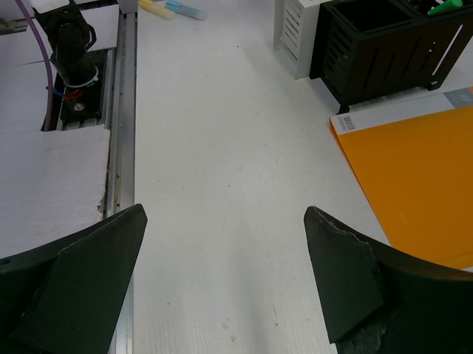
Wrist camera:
- Which direction on screen, down or up, brings the pen holder at (378,48) to the orange folder?
- down
- From the camera's view, is the orange folder to the left of my hand?
- no
- Move the pen holder at (378,48), not the camera: which way, horizontally, gets it centred in the image?
- left
- Does moving the gripper forward 50cm result in the fingertips passing the orange folder?
- yes
- Suppose the gripper extends 39cm forward. Do the fingertips end up beyond the point level with the pen holder at (378,48)?
- yes
